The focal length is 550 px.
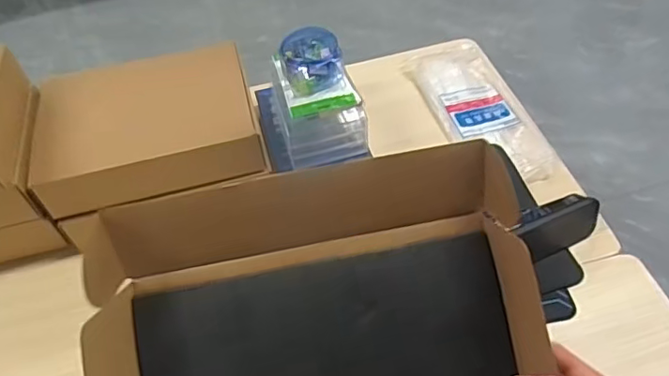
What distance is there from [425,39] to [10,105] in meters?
1.97

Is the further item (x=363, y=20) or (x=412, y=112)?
(x=363, y=20)

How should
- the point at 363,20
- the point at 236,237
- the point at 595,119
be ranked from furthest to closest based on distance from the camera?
1. the point at 363,20
2. the point at 595,119
3. the point at 236,237

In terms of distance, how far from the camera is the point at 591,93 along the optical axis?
2.13 metres

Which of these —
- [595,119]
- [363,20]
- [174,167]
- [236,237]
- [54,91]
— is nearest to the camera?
[236,237]

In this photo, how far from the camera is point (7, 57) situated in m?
0.89

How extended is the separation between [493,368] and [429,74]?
0.74 meters

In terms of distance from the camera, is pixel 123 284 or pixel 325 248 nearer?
pixel 123 284

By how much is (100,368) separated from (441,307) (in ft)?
1.03

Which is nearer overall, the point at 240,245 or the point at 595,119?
the point at 240,245

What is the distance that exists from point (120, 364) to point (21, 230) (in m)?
0.64

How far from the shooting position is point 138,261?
0.53 metres

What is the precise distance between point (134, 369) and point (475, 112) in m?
0.80

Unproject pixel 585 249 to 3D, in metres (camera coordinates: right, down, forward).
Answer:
(0.397, 0.098, 0.877)

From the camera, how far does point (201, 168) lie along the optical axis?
1153 mm

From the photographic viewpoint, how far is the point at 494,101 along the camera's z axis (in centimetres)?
109.7

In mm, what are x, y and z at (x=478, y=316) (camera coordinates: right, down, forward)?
(138, 123, 530)

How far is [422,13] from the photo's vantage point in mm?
2618

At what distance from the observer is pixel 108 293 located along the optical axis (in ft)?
1.63

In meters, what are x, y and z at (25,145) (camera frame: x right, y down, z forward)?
(-0.506, -0.069, 0.891)

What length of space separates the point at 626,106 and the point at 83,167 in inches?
75.75

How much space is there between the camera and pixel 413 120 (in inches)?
44.25

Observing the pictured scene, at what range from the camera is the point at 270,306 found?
543mm
